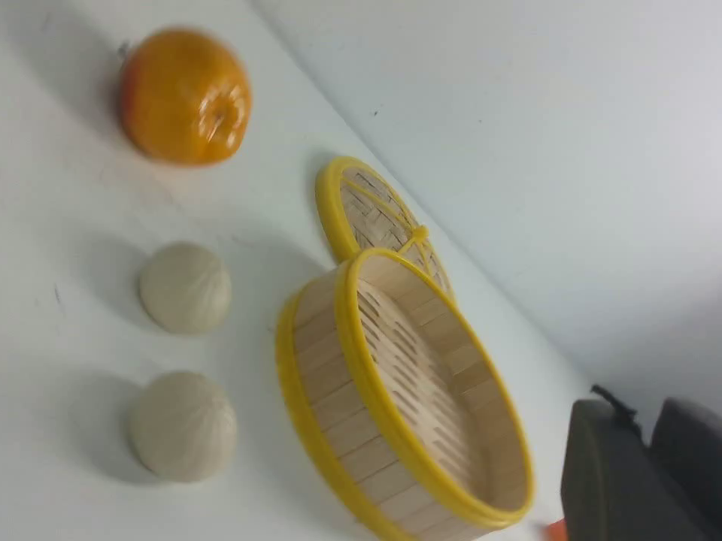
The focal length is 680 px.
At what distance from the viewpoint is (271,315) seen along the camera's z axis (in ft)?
1.530

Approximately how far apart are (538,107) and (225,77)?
1.646 feet

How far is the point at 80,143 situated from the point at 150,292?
3.78 inches

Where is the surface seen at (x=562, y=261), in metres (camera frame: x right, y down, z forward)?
(0.290, -0.012, 0.975)

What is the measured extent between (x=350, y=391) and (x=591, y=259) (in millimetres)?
660

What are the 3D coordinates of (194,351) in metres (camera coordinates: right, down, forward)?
(-0.093, 0.045, 0.383)

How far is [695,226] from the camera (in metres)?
0.922

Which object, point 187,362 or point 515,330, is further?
point 515,330

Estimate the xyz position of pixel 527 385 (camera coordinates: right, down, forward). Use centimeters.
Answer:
(21.7, 15.1, 88.0)

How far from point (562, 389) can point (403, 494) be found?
67.8 centimetres

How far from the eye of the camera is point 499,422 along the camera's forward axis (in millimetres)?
573

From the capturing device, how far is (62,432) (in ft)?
0.949

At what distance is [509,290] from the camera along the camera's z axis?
1.014 metres

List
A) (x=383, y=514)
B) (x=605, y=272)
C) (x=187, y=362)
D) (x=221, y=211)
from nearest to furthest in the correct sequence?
(x=187, y=362) → (x=383, y=514) → (x=221, y=211) → (x=605, y=272)

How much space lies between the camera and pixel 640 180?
0.878 m

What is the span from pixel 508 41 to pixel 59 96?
524 millimetres

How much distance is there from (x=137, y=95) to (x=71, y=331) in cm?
15.9

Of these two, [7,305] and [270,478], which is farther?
[270,478]

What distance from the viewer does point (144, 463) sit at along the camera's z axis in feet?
1.034

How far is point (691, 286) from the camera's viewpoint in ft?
3.274

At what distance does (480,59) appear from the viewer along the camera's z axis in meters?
0.772

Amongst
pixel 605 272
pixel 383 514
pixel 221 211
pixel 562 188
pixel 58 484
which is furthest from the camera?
pixel 605 272

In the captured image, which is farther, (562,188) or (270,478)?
(562,188)
